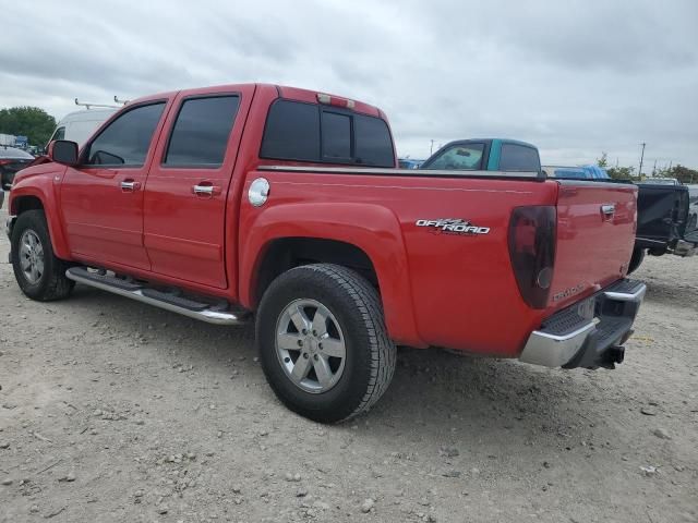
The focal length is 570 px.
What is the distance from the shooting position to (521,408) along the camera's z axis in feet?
11.4

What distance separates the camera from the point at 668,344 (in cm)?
498

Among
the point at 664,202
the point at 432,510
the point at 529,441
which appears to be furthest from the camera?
the point at 664,202

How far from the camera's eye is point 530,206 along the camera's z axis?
2.33 meters

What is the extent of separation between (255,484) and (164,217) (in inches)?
79.0

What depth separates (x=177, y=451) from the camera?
2760mm

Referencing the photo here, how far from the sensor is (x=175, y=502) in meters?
2.38

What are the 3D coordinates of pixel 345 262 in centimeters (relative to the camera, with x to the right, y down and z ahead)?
(-2, 0, 330)

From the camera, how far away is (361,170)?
9.48 feet

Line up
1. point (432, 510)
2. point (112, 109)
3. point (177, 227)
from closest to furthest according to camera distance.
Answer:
point (432, 510), point (177, 227), point (112, 109)

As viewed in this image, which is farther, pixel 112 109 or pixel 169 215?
pixel 112 109

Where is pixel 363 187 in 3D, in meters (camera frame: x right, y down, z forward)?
(0.07, -0.37, 2.83)

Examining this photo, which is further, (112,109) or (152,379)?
(112,109)

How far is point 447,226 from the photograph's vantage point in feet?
8.20

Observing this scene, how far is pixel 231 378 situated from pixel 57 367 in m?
1.14

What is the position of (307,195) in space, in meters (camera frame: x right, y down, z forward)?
(-0.23, -0.36, 3.05)

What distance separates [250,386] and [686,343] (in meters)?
3.92

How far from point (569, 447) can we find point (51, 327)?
3.86 m

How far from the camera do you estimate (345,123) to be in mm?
4180

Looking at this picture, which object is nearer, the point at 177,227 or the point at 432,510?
the point at 432,510

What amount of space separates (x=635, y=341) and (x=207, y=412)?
12.5ft

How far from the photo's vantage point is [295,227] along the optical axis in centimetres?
306

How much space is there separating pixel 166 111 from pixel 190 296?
137 centimetres
